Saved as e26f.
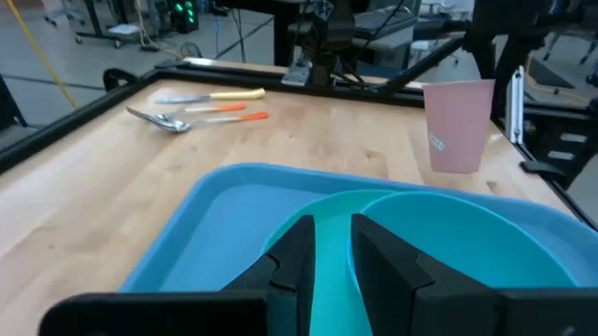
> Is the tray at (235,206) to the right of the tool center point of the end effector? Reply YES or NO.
NO
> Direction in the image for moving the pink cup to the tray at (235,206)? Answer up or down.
down
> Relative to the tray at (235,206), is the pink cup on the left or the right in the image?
right
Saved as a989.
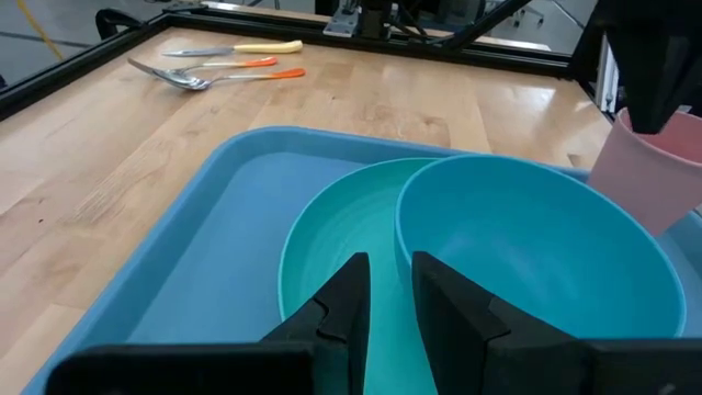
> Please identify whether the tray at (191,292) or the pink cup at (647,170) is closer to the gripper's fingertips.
the tray
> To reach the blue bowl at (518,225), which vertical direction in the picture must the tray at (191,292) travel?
up
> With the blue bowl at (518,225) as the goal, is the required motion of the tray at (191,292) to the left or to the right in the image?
right
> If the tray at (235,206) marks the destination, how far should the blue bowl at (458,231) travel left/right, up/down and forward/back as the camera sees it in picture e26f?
left by 20.9cm, then up by 1.1cm, then forward by 9.2cm
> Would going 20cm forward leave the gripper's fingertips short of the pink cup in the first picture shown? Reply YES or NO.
YES
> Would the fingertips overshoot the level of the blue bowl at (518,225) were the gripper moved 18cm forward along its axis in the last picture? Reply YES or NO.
YES
